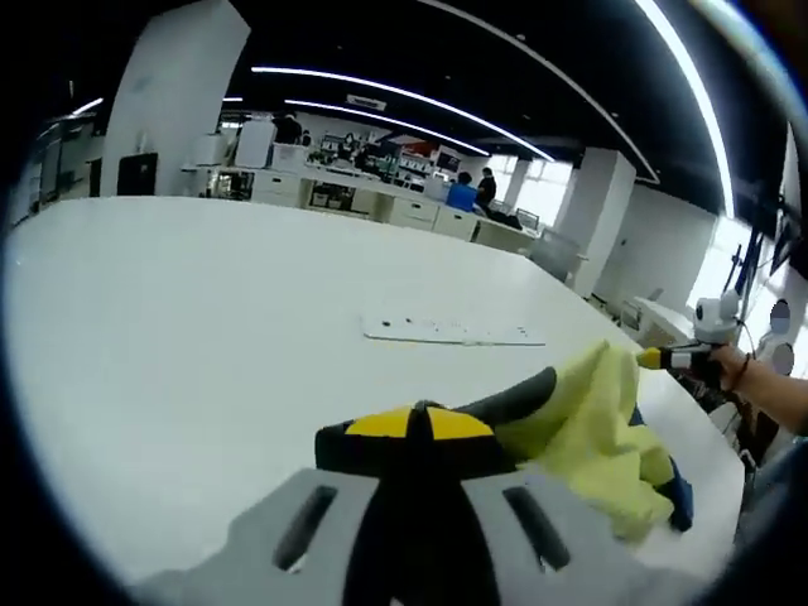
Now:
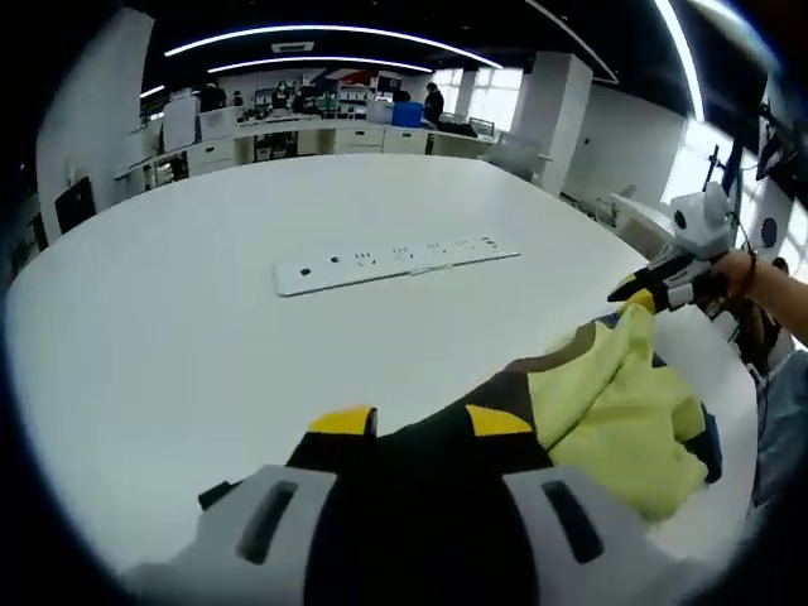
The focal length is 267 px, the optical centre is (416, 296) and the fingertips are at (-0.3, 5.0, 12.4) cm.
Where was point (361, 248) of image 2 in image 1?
[426, 315]
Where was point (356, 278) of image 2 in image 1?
[423, 338]
